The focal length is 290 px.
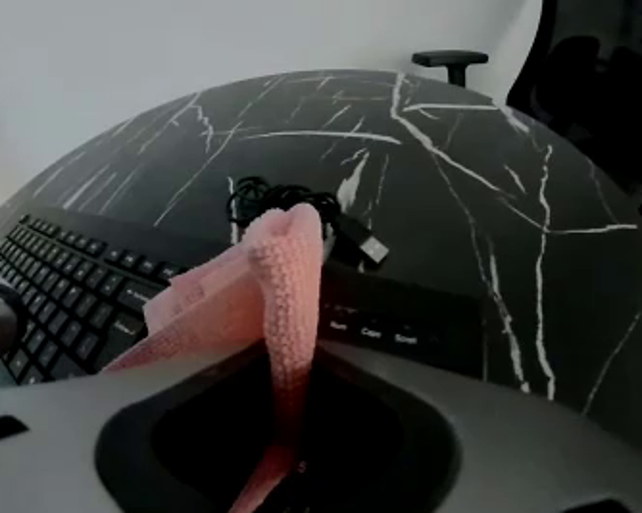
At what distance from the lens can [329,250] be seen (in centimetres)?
17.5

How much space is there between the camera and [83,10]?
41.8cm

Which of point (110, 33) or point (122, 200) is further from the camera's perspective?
point (110, 33)

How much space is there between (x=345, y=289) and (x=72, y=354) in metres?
0.155

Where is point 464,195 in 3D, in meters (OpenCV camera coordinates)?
(0.100, -0.040, 0.189)

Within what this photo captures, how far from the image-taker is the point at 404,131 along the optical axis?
25.1 centimetres

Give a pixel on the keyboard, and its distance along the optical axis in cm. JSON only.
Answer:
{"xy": [83, 283], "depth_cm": 16.2}

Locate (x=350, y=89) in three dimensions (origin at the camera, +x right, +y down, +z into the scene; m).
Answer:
(0.043, -0.218, 0.339)

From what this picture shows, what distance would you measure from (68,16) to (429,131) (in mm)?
898

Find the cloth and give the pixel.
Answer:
(254,283)

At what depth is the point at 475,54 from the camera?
24.10 inches

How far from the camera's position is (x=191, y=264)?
0.518 feet

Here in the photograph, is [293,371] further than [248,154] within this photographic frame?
No

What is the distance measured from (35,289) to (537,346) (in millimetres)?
317

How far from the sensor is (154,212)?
0.236m

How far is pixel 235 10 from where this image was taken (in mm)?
526

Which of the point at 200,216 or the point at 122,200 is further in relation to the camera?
the point at 122,200

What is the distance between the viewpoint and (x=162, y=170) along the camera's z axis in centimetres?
28.7

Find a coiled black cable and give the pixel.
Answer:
(252, 202)

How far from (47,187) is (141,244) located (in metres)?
0.352
